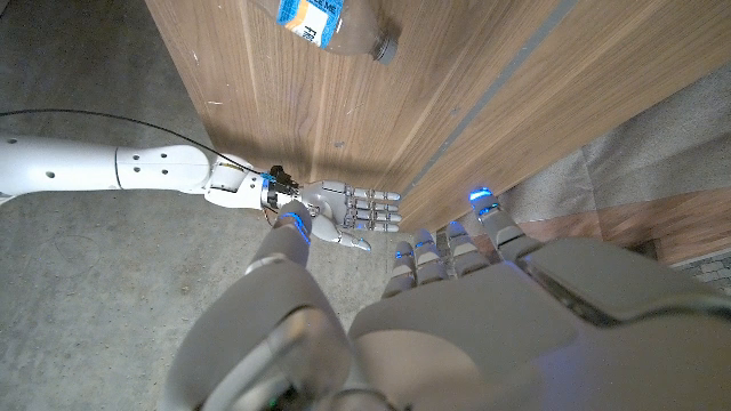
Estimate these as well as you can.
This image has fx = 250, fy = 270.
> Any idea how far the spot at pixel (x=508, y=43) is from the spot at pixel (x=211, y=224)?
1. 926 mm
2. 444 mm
1. 926 mm
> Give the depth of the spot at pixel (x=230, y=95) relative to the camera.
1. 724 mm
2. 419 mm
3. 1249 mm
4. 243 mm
2. 419 mm
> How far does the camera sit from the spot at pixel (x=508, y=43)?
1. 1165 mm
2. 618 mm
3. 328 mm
3. 328 mm
